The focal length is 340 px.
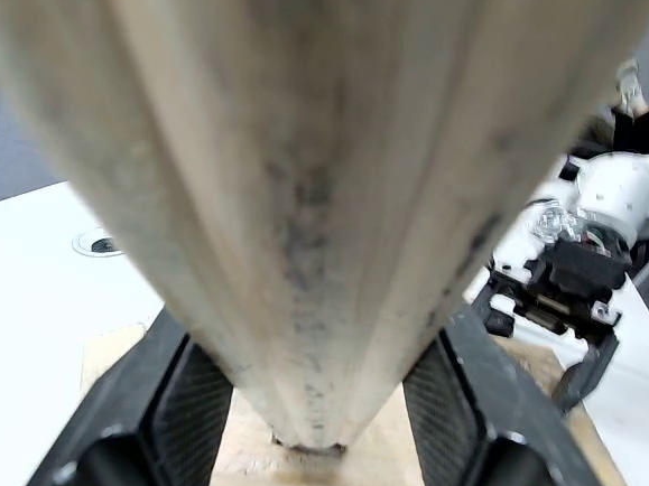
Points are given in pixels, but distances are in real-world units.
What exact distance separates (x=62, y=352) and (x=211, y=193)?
0.871ft

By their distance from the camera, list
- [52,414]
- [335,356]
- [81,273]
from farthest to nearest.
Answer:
[81,273], [52,414], [335,356]

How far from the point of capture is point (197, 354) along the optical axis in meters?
0.063

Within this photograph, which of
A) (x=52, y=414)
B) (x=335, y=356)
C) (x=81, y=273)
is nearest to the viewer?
(x=335, y=356)

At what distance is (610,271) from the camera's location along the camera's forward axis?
205 millimetres

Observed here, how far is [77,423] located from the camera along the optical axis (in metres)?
0.050

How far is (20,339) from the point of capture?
23.0 centimetres

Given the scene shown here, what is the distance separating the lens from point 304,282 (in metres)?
0.045

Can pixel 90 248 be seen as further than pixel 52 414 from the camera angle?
Yes

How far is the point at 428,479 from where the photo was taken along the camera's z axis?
6.5cm

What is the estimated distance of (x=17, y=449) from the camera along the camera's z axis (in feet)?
0.573

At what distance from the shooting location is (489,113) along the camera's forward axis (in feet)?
0.106

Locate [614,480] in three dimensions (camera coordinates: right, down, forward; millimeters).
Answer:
(191, 157, 210)

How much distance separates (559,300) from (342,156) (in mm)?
257

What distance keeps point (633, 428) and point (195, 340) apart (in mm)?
345

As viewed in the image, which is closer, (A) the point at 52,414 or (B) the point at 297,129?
(B) the point at 297,129

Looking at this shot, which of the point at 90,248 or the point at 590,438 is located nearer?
the point at 590,438

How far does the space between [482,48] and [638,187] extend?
299 millimetres

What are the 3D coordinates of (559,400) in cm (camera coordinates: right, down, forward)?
(15.1, 10.1, 21.2)

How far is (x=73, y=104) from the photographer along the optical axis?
0.102 ft

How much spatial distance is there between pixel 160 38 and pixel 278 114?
0.010 meters

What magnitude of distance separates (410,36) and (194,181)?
2.5 cm

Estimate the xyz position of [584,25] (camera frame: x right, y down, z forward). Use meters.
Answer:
(0.021, -0.018, 0.029)
